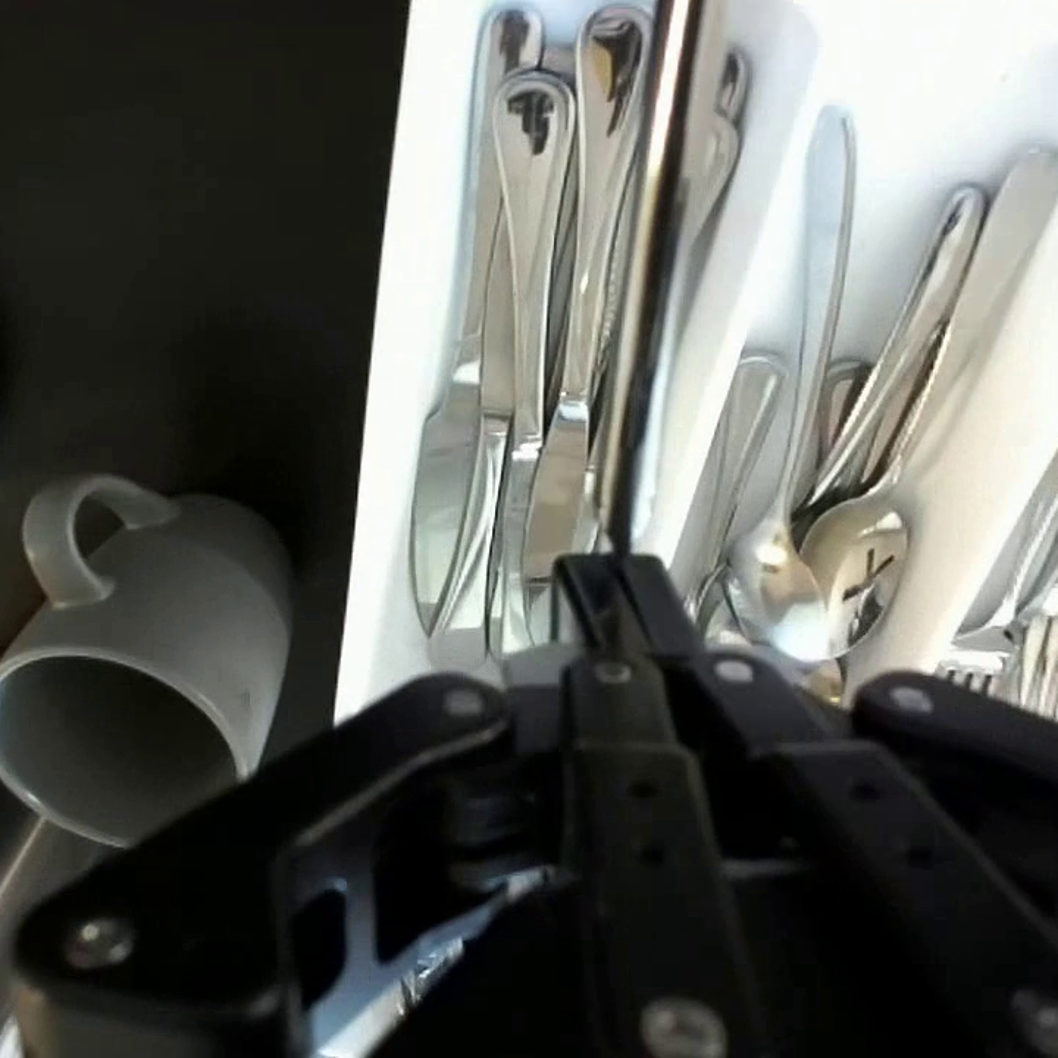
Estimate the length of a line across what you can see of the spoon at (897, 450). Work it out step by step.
Physical span ~ 14.5 cm
Edges: (829, 616), (1016, 163)
Span in the image = sqrt((1016 - 829)**2 + (616 - 163)**2) = 490 px
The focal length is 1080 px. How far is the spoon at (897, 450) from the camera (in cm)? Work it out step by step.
Distance = focal length * physical span / span in the image = 1080 * 14.5 / 490 = 32.0 cm
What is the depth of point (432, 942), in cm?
11.7
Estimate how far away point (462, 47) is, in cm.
28.6
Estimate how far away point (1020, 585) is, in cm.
36.2
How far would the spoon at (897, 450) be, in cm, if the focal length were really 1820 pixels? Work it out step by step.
Distance = focal length * physical span / span in the image = 1820 * 14.5 / 490 = 53.9 cm
